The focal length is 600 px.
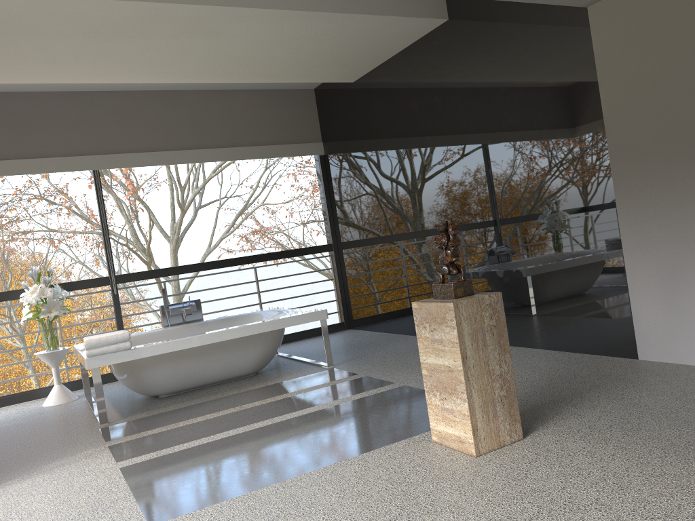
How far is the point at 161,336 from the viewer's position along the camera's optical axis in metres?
5.66

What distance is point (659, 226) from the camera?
12.0 ft

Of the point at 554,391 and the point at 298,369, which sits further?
the point at 298,369

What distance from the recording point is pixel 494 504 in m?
2.20

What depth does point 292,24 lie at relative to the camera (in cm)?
468

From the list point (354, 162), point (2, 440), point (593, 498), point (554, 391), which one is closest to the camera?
point (593, 498)

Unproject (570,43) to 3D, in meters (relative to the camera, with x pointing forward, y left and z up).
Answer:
(4.05, -1.50, 1.42)

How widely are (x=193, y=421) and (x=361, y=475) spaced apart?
5.89ft

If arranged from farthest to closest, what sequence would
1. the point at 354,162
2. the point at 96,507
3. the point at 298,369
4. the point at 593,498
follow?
the point at 354,162, the point at 298,369, the point at 96,507, the point at 593,498

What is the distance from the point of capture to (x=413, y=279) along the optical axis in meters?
6.08

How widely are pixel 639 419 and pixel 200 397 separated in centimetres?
323

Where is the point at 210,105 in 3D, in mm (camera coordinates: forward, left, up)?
(6787, 1542, 1681)

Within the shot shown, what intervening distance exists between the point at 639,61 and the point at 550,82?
0.69 m

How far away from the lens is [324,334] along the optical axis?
5205 mm

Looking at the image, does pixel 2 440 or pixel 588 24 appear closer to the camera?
pixel 588 24

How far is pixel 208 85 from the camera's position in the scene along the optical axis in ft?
21.7

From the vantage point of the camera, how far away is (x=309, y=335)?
7213 millimetres

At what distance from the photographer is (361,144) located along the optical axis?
21.7 ft

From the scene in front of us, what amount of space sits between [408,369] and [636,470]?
2.45 m

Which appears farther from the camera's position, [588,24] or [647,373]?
[588,24]

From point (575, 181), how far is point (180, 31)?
10.0 ft

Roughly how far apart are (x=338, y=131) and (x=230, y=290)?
2.82 metres

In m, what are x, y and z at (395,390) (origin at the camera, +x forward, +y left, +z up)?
(4.08, -0.32, -0.92)
